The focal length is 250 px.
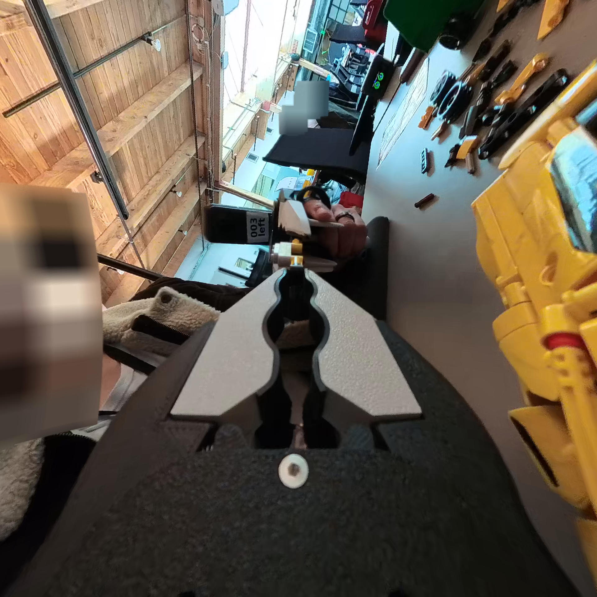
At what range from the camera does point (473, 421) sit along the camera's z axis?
0.06 metres

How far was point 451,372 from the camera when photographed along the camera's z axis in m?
0.16

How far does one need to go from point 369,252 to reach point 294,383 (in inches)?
8.75

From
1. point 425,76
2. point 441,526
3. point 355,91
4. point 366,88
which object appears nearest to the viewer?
point 441,526

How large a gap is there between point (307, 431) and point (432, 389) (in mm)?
241

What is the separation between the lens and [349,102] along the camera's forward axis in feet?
11.46

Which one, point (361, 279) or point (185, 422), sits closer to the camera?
point (185, 422)

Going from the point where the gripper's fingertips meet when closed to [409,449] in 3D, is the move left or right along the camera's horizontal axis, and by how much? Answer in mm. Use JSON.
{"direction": "right", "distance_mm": 26}

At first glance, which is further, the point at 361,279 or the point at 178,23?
the point at 178,23

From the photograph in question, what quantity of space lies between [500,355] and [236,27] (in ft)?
21.58

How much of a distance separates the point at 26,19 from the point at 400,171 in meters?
3.34

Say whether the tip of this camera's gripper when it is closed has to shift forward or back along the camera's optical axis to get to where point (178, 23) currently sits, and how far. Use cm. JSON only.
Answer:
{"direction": "forward", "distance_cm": 366.8}

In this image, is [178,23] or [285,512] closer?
[285,512]

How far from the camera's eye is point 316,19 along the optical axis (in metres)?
4.65

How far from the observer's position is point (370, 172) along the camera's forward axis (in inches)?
20.70

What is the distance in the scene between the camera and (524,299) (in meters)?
0.08

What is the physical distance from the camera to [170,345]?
37.8 cm

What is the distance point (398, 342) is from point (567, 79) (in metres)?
0.20

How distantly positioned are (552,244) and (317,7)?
6847mm

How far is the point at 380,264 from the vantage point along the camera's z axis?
0.29m

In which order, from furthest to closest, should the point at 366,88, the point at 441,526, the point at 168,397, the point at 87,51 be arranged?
the point at 87,51, the point at 366,88, the point at 168,397, the point at 441,526

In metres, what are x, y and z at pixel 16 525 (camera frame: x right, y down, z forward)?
(-0.249, 0.200, 0.221)

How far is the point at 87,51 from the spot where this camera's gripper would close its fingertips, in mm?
4377

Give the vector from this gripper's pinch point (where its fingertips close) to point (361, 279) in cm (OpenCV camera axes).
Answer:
(7.8, -0.9, 15.6)

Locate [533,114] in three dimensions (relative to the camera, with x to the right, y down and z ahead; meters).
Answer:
(0.152, -0.119, 0.162)

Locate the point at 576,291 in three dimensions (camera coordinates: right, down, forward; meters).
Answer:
(0.067, -0.002, 0.061)

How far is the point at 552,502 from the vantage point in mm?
93
